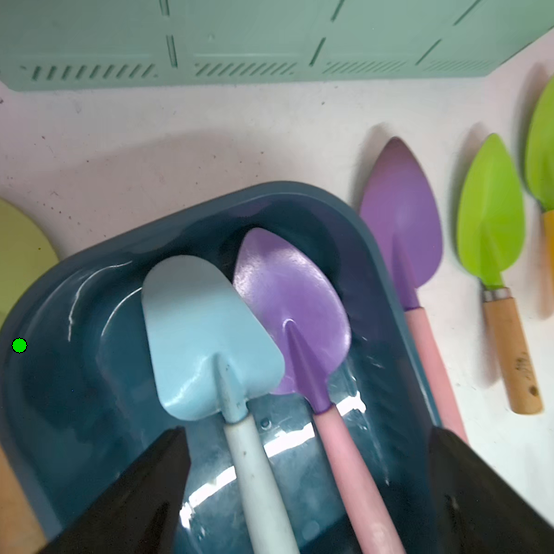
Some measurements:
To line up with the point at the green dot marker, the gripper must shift left.
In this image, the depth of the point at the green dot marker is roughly 114 millimetres.
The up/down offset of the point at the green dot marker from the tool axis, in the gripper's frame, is 14 millimetres up.
